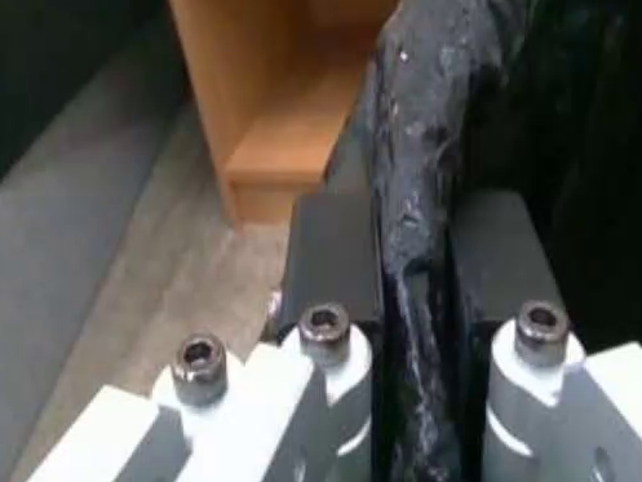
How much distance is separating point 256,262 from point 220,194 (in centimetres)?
13.7

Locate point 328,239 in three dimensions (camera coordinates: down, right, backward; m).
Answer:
(0.000, 0.002, -0.110)

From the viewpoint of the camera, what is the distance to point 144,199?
87.5 centimetres

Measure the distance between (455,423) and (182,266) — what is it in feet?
2.272

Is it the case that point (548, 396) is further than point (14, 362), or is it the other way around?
point (14, 362)

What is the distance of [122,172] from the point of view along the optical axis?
32.50 inches

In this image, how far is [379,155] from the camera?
118mm

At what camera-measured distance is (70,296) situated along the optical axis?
711mm

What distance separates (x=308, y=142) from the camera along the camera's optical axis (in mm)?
753

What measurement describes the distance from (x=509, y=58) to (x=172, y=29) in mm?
906

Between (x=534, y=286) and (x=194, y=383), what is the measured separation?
5.3 cm

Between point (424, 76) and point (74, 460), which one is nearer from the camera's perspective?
point (74, 460)

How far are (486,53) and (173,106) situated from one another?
91.1 cm

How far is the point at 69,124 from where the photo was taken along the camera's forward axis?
70.8 cm

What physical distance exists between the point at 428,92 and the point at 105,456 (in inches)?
2.74

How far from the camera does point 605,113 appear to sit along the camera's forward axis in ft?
0.559

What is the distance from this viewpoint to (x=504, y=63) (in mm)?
121

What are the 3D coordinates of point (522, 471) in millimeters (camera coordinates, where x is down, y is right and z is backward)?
(25, 29, -93)

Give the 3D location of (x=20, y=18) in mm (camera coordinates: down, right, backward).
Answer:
(-156, -281, -591)

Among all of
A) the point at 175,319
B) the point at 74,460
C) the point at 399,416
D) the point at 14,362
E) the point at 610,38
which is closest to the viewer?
the point at 74,460

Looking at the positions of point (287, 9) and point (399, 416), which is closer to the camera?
point (399, 416)

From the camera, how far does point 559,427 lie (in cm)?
8.6

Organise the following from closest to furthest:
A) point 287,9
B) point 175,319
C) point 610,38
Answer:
point 610,38 < point 175,319 < point 287,9
